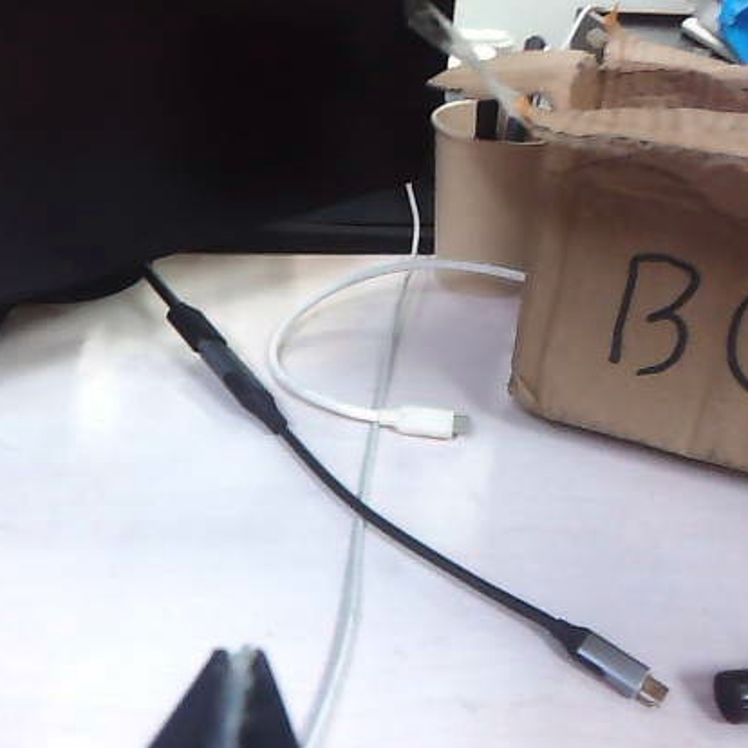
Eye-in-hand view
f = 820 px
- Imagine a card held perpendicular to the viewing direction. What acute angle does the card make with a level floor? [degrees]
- Approx. 55 degrees
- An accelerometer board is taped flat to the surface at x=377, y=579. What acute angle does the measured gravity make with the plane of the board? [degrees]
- Approx. 90 degrees
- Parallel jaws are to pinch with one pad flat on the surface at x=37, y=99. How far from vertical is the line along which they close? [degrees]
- Approx. 86 degrees
